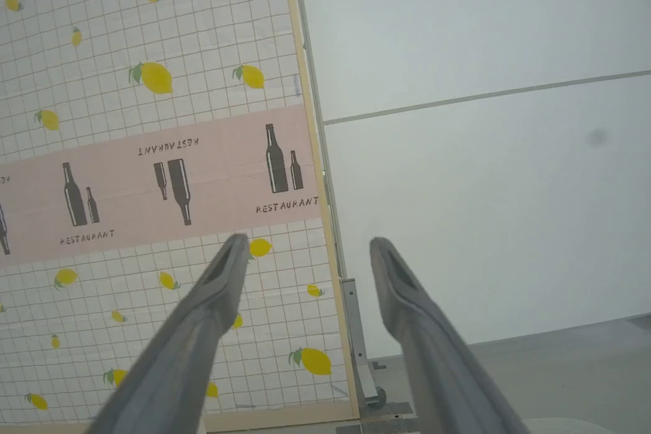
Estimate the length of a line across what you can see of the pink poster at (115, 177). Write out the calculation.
Real size ~ 30.1 cm
Endpoints: (110, 141), (127, 246)
Size in pixels = sqrt((127 - 110)**2 + (246 - 141)**2) = 106 px
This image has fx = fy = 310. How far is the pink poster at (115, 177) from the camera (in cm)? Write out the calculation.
Distance from the camera = focal length * real size / size in pixels = 310 * 30.1 / 106 = 88.0 cm
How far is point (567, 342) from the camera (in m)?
1.02
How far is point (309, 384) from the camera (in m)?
0.90
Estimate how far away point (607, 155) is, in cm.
94.7
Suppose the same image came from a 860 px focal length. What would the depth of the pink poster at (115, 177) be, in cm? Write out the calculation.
Distance from the camera = focal length * real size / size in pixels = 860 * 30.1 / 106 = 244.2 cm
